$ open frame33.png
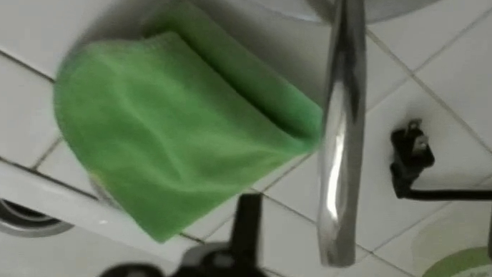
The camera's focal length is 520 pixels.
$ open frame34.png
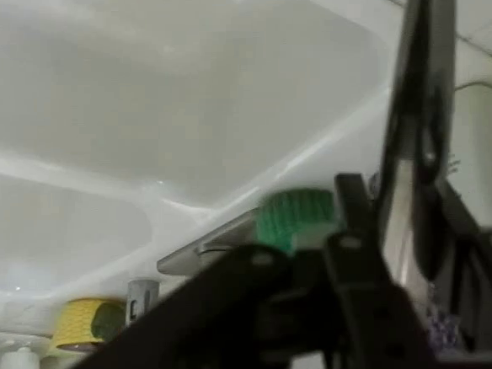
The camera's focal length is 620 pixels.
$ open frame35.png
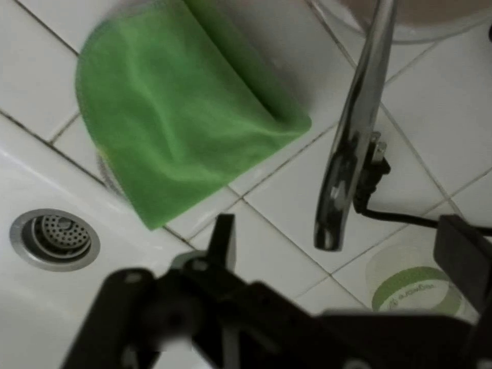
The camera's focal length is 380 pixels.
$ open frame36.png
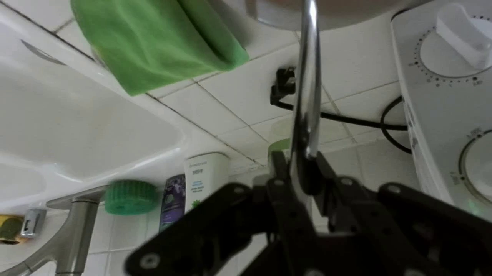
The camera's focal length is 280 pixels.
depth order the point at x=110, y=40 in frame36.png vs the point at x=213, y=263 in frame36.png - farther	the point at x=110, y=40 in frame36.png
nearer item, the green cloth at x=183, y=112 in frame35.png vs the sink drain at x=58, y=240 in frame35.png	the green cloth
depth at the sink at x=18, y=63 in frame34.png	63.0 centimeters
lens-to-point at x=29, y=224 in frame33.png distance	60.9 centimeters
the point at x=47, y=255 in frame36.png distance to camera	56.0 centimeters
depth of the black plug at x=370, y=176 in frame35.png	23.9 centimeters
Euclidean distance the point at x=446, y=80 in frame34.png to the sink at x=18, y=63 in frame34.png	56.7 centimeters
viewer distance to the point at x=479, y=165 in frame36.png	13.9 centimeters
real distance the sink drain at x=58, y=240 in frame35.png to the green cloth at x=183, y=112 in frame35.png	40.4 centimeters
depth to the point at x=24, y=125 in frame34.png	61.6 centimeters
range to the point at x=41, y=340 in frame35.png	55.8 centimeters
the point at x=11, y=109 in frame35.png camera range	22.2 centimeters
